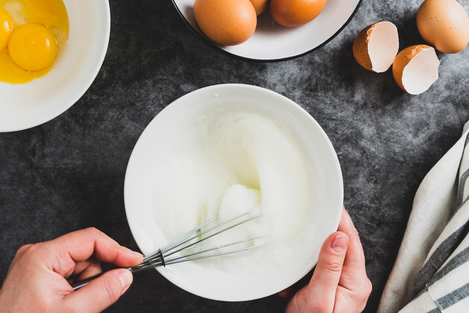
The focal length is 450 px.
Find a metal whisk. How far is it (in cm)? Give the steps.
Position in the image: (182, 246)
Edges: (72, 287), (260, 215)
Span in the image = √((260 - 72)² + (287 - 215)²) = 201 px
Actual span ≈ 16.1 cm
Distance from the camera = focal length × actual span / span in the image = 450 × 16.1 / 201 = 36.0 cm
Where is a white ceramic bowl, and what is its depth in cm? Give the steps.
Position in the image: (183, 119)
Edges: (125, 211), (337, 163)
Span in the image = √((337 - 125)² + (211 - 163)²) = 217 px
Actual span ≈ 18.0 cm
Distance from the camera = focal length × actual span / span in the image = 450 × 18.0 / 217 = 37.3 cm
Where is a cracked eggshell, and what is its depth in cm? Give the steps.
Position in the image: (376, 46)
Edges: (365, 68), (390, 21)
Span in the image = √((390 - 365)² + (68 - 21)²) = 53 px
Actual span ≈ 4.8 cm
Distance from the camera = focal length × actual span / span in the image = 450 × 4.8 / 53 = 40.8 cm
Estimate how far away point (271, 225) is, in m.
0.38
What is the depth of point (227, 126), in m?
0.40
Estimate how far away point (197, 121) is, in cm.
39.5
